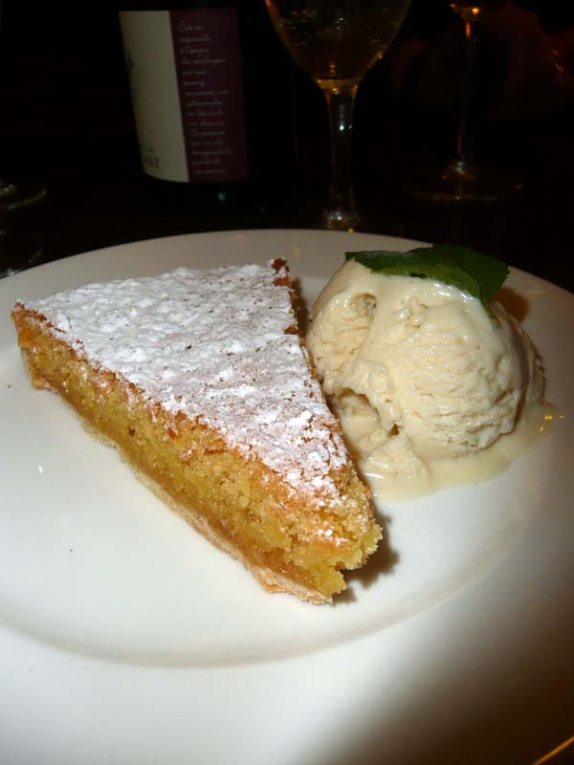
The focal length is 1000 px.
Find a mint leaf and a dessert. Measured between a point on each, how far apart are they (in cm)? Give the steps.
Mint leaf: pixel (441, 268), depth ≈ 28.3 cm
Dessert: pixel (213, 412), depth ≈ 26.4 cm
Difference across the image ≈ 7.5 cm
Depth difference = 28.3 − 26.4 = 1.9 cm
Total distance = √(difference across the image² + depth difference²) = √(7.5² + 1.9²) = 7.7 cm
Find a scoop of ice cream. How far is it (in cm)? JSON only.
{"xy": [418, 367], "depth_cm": 28.4}
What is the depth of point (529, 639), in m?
0.222
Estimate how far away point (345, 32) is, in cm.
35.3
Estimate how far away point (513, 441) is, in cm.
28.8
